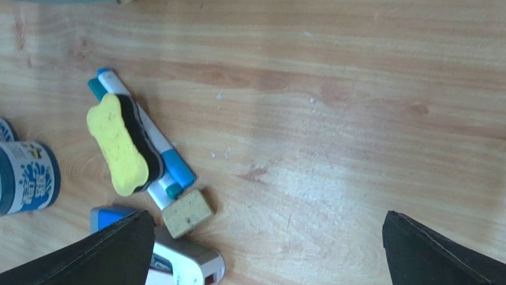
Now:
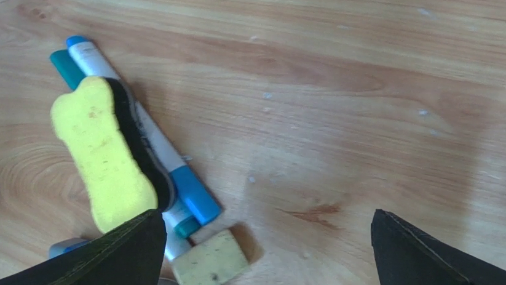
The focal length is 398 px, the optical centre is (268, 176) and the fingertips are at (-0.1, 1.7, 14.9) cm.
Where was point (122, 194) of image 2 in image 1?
[129, 168]
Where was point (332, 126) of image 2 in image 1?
[258, 114]
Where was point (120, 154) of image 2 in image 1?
[126, 142]
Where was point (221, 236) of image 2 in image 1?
[192, 193]
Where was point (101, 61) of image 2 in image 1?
[118, 83]
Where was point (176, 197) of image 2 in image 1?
[164, 169]
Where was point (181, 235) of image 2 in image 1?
[170, 196]
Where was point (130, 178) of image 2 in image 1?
[133, 157]
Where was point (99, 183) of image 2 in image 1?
[115, 161]
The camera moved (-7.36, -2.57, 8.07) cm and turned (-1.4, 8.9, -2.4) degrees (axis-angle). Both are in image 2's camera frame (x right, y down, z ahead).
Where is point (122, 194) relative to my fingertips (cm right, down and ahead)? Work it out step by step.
In image 1: (129, 168)
Lens distortion: small
Corrected for the turn = (129, 168) rotated by (1.4, -8.9, 2.4) degrees = (56, 150)
Disparity in x = 56 - 122 = -66 px
Pixels from centre = 56 - 268 = -212 px
Depth = (focal length × move right - pixels from centre × move ahead) / disparity = (398 × (-7.36) - (-212) × 8.07) / (-66) = (-2929.28 - (-1710.84)) / (-66) = -1218.44 / (-66) = 18.5 cm
Right of the camera = (x - centre x) × depth / focal length = (122 - 268) × 18.5 / 398 = -6.8 cm
Down from the camera = (y - centre y) × depth / focal length = (194 - 176) × 18.5 / 398 = 0.8 cm
From the fingertips = (right, down, depth) - fingertips = (-6.8, 0.8, 18.5) - (-0.1, 1.7, 14.9) = (-6.7, -0.9, 3.6) cm
Would closing now pinch that exact spot? no
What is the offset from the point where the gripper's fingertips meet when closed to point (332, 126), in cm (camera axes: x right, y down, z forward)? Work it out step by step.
In image 1: (258, 114)
Lens distortion: small
Corrected for the turn = (258, 114) rotated by (1.4, -8.9, 2.4) degrees = (198, 101)
Disparity in x = 198 - 332 = -134 px
Pixels from centre = 198 - 268 = -70 px
Depth = (focal length × move right - pixels from centre × move ahead) / disparity = (398 × (-7.36) - (-70) × 8.07) / (-134) = (-2929.28 - (-564.9)) / (-134) = -2364.38 / (-134) = 17.6 cm
Right of the camera = (x - centre x) × depth / focal length = (332 - 268) × 17.6 / 398 = 2.8 cm
Down from the camera = (y - centre y) × depth / focal length = (126 - 176) × 17.6 / 398 = -2.2 cm
From the fingertips = (right, down, depth) - fingertips = (2.8, -2.2, 17.6) - (-0.1, 1.7, 14.9) = (2.9, -3.9, 2.7) cm
Would closing now pinch that exact spot? no
